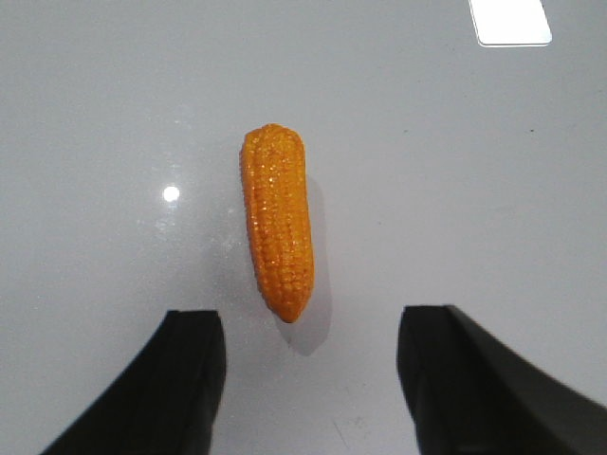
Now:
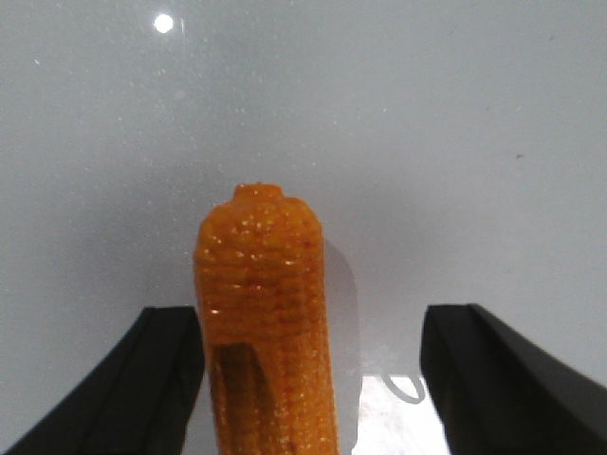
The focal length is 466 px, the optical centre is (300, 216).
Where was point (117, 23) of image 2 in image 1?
[203, 77]
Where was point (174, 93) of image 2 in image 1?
[229, 105]
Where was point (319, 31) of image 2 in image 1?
[303, 81]
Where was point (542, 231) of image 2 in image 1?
[419, 166]
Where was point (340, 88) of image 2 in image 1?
[313, 104]
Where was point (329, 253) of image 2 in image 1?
[308, 175]
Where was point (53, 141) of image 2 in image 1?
[165, 125]
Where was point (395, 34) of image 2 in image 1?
[341, 83]
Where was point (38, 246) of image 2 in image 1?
[152, 171]
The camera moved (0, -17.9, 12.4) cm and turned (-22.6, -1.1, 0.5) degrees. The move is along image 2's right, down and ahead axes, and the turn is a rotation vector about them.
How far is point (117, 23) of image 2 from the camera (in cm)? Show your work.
Same point in image 1: (203, 77)
Lens distortion: small
Corrected for the turn = (203, 77) rotated by (22.6, 1.1, -0.5) degrees = (188, -162)
Shift in y = -162 - 23 = -185 px
Pixels from centre = -162 - 216 = -378 px
Depth = (focal length * move down - pixels from centre * move ahead) / shift = (466 * (-17.9) - (-378) * 12.4) / (-185) = (-8341.4 - (-4687.2)) / (-185) = -3654.2 / (-185) = 19.8 cm
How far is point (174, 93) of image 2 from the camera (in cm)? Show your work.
Same point in image 1: (229, 105)
Lens distortion: small
Corrected for the turn = (229, 105) rotated by (22.6, 1.1, -0.5) degrees = (223, -121)
Shift in y = -121 - 93 = -214 px
Pixels from centre = -121 - 216 = -337 px
Depth = (focal length * move down - pixels from centre * move ahead) / shift = (466 * (-17.9) - (-337) * 12.4) / (-214) = (-8341.4 - (-4178.8)) / (-214) = -4162.6 / (-214) = 19.5 cm
